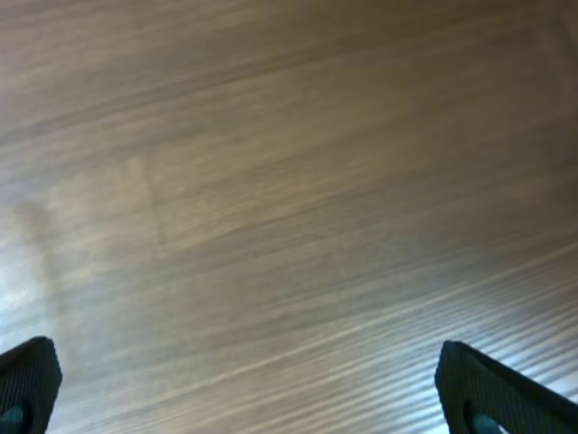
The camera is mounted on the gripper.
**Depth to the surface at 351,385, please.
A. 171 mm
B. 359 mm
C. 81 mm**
B

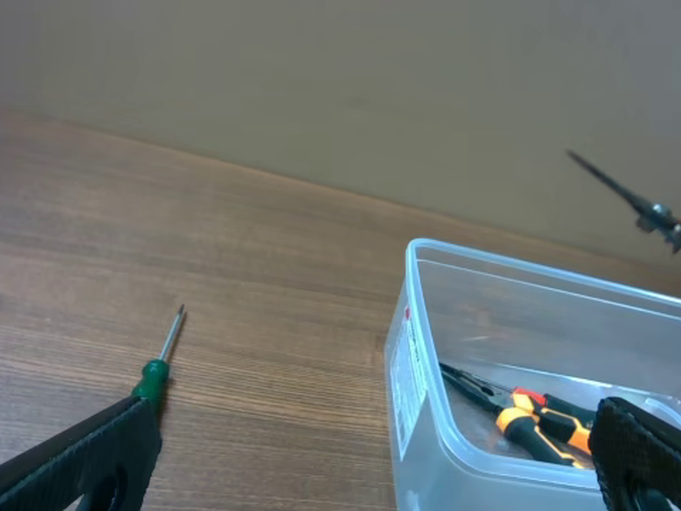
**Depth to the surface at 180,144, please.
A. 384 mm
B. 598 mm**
B

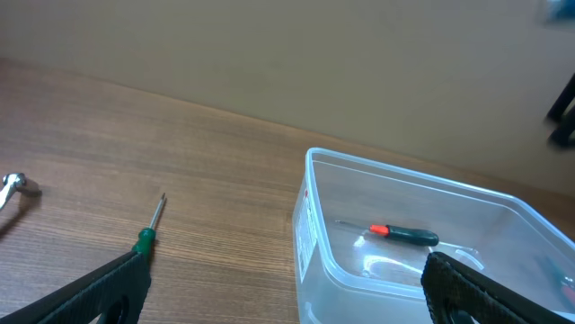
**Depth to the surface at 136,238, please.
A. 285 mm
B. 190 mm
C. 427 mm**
A

